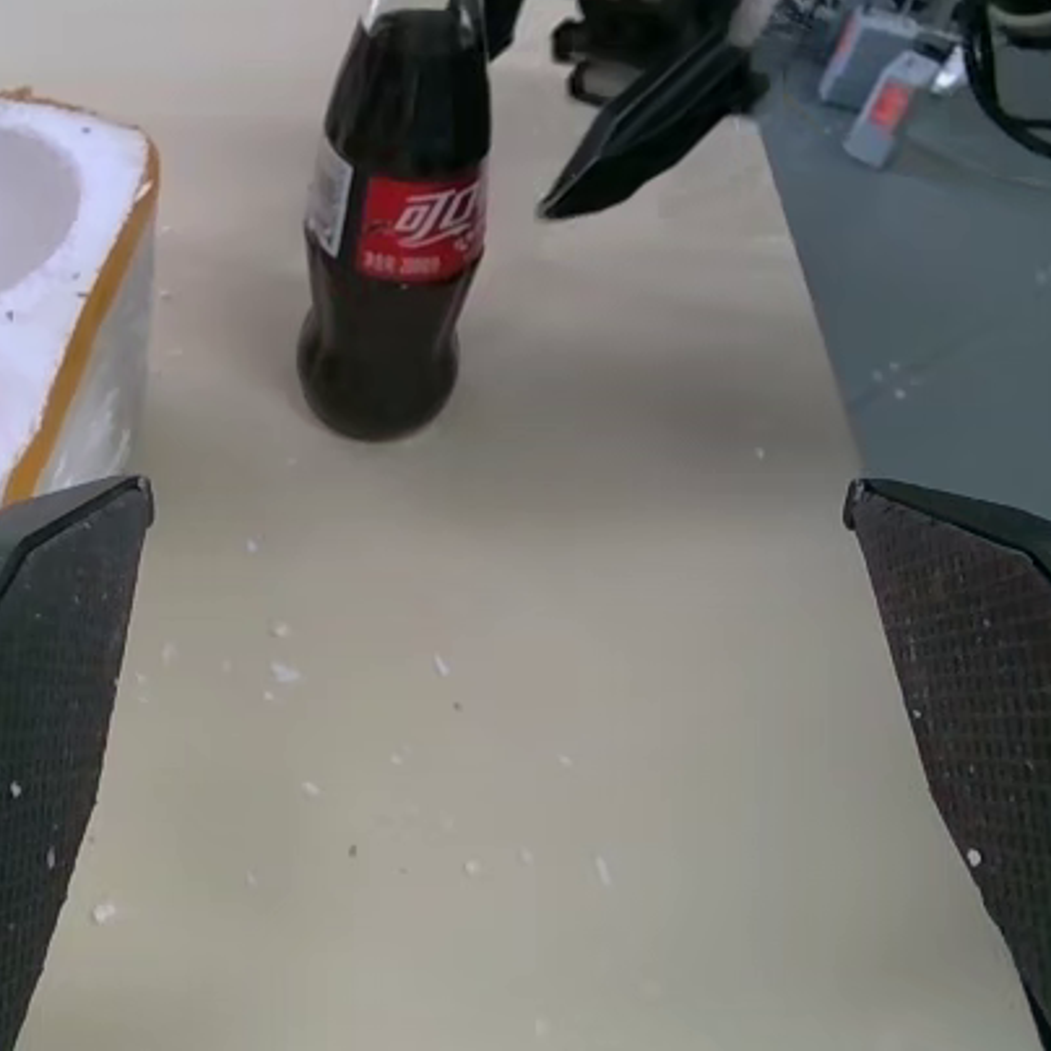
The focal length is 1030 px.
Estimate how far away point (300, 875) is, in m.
0.253
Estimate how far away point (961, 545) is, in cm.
8.3
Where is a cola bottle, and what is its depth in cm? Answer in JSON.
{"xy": [394, 217], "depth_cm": 28.2}
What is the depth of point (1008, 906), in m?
0.076
